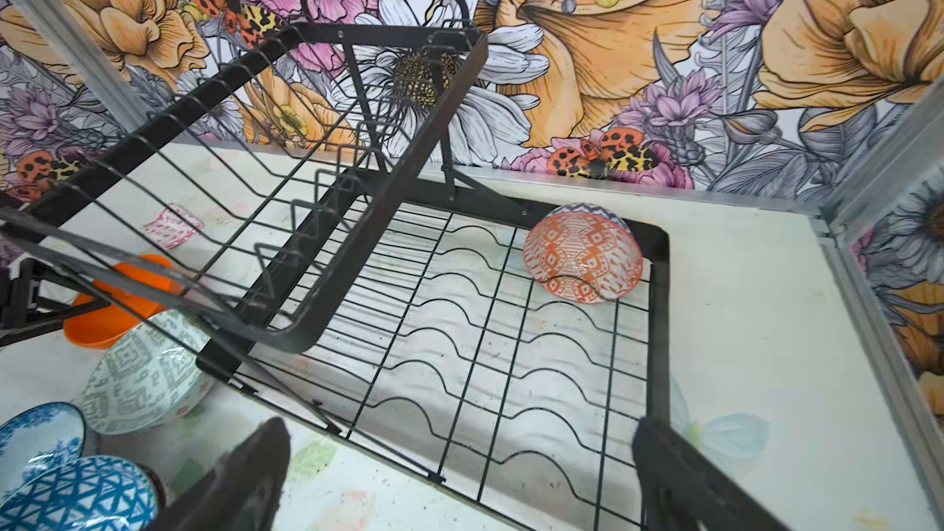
Input: How far ahead of the fingertips is the patterned bowl at 581,249, measured along the gripper's pointing direction? Reply in plain English.
Output: 24.4 centimeters from the fingertips.
Input: Where does the patterned bowl at 581,249 sit, left or right, with respect to the gripper? Reply in plain English.
Output: It's right for the patterned bowl at 581,249.
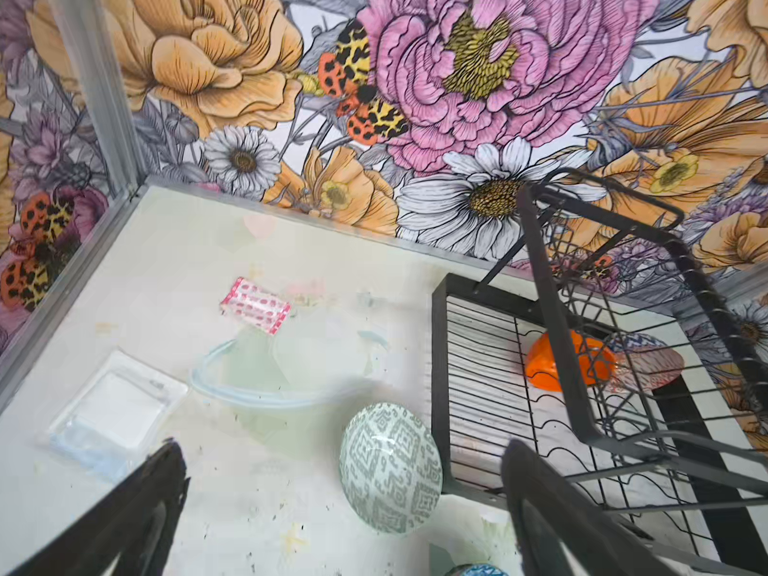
Input: How far ahead of the fingertips is the pink-and-white packet, measured along the gripper's pointing direction? Reply in plain English.
Output: 34.5 centimeters from the fingertips.
Input: Where does the pink-and-white packet sit, left or right, with respect to the gripper? Reply in plain English.
Output: It's left for the pink-and-white packet.
